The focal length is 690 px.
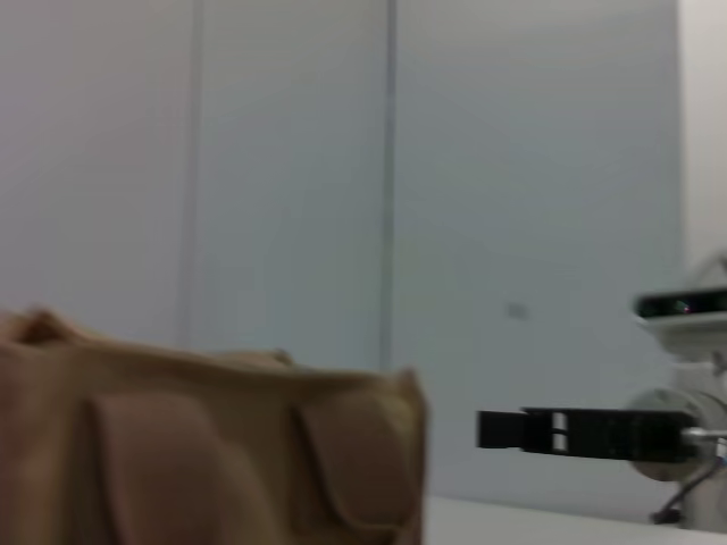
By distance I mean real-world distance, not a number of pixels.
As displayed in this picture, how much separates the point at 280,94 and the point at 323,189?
0.136 m

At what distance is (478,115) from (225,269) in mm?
457

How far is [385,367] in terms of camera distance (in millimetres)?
1054

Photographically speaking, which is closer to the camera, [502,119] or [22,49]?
[22,49]

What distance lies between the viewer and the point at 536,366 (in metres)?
0.927

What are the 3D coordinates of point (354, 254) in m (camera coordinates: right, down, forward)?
(-0.001, -0.030, 1.002)

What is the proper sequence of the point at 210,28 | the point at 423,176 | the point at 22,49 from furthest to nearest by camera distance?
the point at 423,176, the point at 210,28, the point at 22,49

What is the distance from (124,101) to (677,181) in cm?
65.8

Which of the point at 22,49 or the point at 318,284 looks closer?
the point at 22,49

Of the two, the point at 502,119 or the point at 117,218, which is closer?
the point at 117,218

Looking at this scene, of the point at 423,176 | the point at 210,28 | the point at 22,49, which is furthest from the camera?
the point at 423,176

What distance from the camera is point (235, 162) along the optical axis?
2.668 feet

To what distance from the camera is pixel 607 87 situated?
0.910 meters

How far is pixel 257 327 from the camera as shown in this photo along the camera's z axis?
82.7 centimetres

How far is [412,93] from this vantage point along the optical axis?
106.8 cm

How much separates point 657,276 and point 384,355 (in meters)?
0.393

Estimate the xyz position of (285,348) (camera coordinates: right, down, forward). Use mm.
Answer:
(-89, 92, 877)

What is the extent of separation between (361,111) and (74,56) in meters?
0.455

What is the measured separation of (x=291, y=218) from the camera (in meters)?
0.881

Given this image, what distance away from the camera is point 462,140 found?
101.9 centimetres

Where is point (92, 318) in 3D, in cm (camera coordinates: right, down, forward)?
(-24.7, 4.0, 65.3)

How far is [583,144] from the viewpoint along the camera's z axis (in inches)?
36.32

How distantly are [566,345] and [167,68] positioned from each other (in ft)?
1.947
